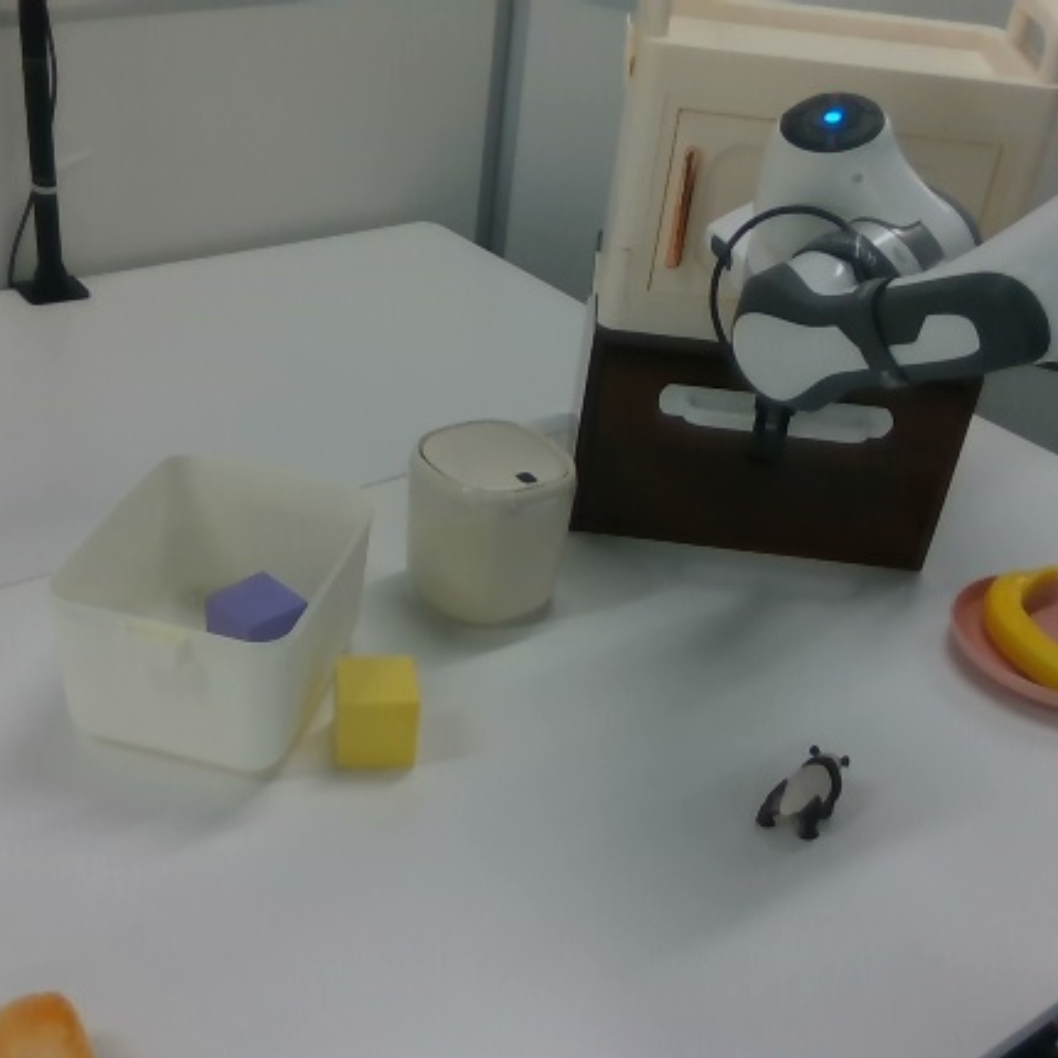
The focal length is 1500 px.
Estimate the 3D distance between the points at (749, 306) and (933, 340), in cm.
15.2
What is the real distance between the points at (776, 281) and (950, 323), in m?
0.150
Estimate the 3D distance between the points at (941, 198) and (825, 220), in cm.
7.7
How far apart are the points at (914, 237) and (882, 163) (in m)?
0.054
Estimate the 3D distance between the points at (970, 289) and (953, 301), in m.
0.014
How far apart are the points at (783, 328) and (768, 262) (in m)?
0.143
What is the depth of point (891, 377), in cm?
92.6
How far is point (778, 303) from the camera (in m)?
0.976
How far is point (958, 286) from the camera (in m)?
0.848
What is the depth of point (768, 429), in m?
1.211
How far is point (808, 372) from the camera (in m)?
0.977
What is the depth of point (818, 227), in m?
1.040
